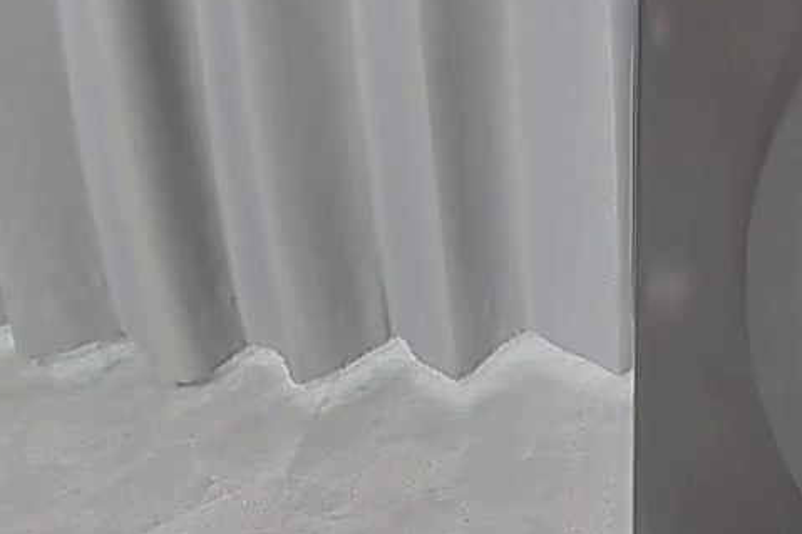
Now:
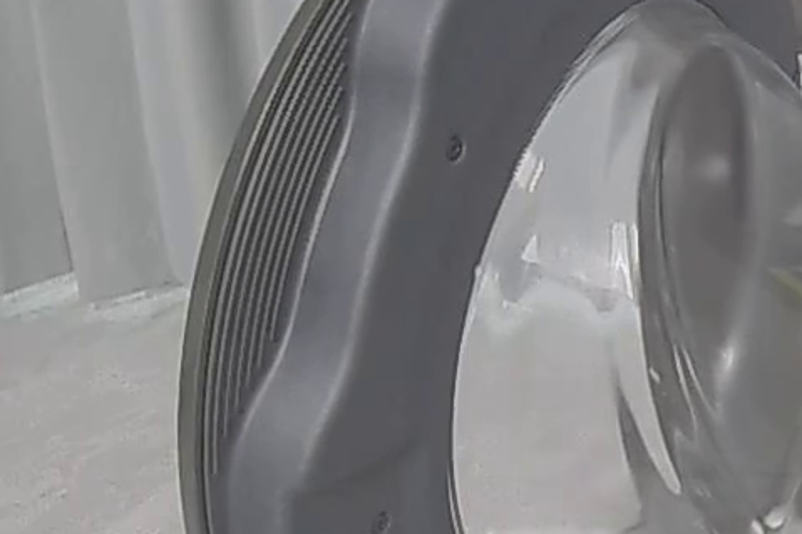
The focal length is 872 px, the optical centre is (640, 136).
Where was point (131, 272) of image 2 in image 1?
[72, 324]
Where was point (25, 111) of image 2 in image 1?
out of view
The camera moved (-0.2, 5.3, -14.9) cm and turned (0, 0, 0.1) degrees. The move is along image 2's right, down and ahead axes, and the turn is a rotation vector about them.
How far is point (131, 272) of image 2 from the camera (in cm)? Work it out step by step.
Same point in image 1: (72, 324)
Lens distortion: too large to triangulate
Estimated depth ≈ 122.9 cm
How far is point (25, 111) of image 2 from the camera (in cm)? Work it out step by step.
Same point in image 1: out of view, so can't triangulate
Estimated depth ≈ 114.6 cm
